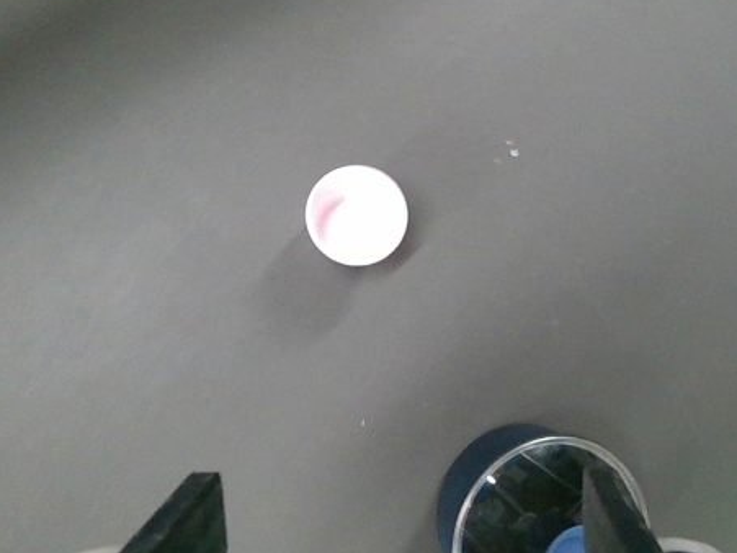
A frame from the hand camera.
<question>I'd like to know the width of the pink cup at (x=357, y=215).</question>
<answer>7.8 cm</answer>
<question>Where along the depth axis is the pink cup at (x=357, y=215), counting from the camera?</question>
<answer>49.6 cm</answer>
